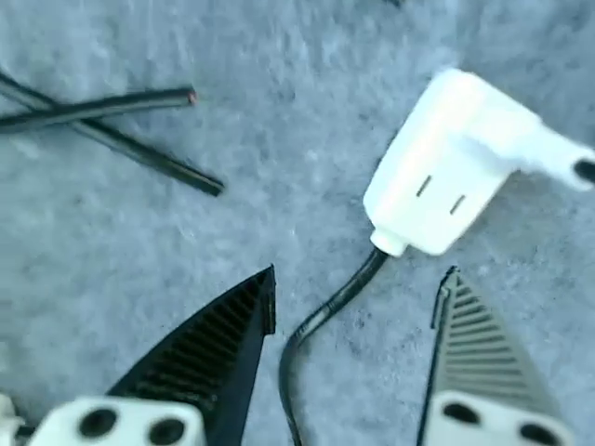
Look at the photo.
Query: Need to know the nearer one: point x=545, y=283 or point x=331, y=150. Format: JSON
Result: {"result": "point x=331, y=150"}
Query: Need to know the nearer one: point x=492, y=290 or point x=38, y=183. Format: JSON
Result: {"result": "point x=38, y=183"}
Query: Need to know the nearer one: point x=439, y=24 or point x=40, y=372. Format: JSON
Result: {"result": "point x=439, y=24"}
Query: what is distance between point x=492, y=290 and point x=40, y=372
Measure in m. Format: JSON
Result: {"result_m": 0.184}
